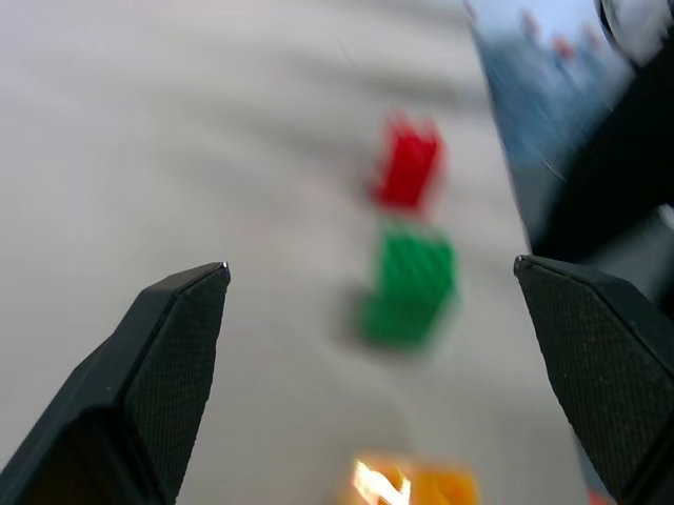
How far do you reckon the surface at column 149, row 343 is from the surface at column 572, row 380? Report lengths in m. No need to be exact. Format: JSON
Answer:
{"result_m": 0.08}
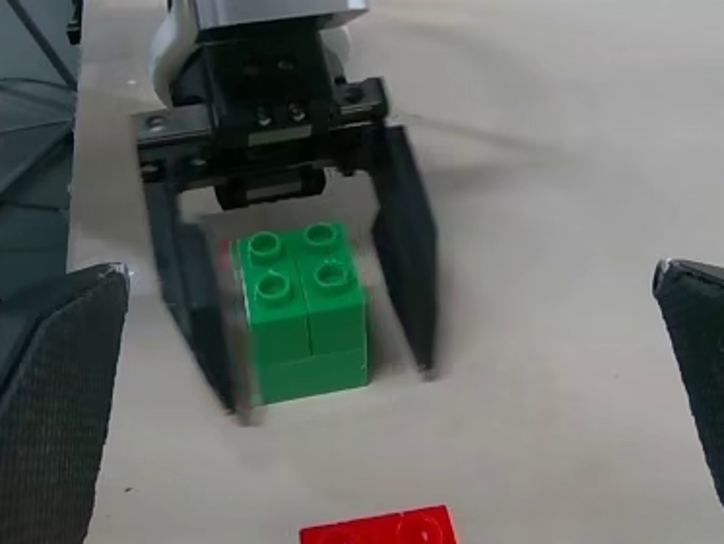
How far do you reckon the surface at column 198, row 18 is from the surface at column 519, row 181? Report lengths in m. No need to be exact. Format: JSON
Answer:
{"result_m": 0.14}
